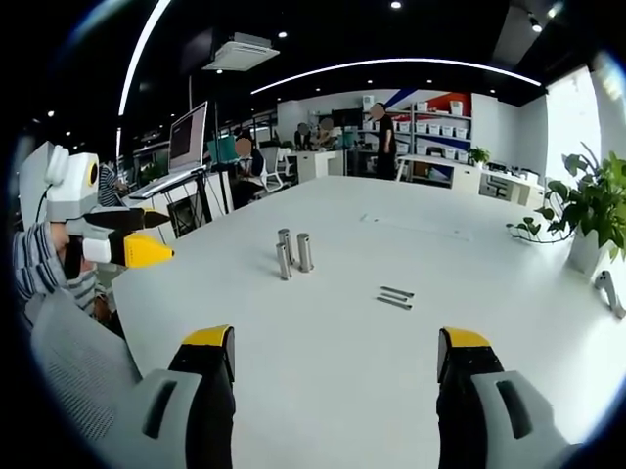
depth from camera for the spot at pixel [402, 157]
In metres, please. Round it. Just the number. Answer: 2.9
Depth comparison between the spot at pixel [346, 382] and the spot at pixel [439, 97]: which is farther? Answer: spot at pixel [439, 97]
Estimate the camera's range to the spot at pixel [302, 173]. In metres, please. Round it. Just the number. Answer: 3.7
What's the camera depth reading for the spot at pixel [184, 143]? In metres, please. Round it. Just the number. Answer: 0.6
